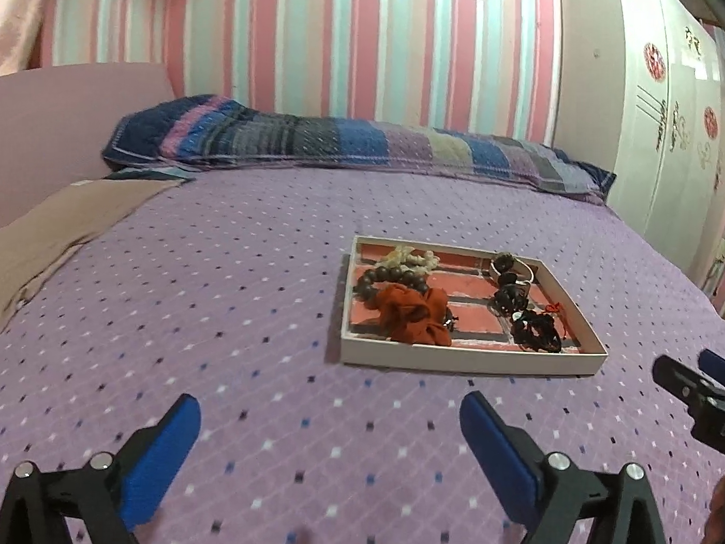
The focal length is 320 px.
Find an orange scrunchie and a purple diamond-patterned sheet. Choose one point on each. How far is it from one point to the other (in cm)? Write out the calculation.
Orange scrunchie: pixel (412, 317), depth ~ 29.1 cm
Purple diamond-patterned sheet: pixel (331, 499), depth ~ 19.9 cm
Gap across the image ~ 14.9 cm
Depth gap = 29.1 - 19.9 = 9.2 cm
Distance = sqrt(gap across the image**2 + depth gap**2) = sqrt(14.9**2 + 9.2**2) = 17.5 cm
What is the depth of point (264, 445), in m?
0.235
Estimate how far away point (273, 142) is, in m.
1.024
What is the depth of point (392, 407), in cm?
27.3
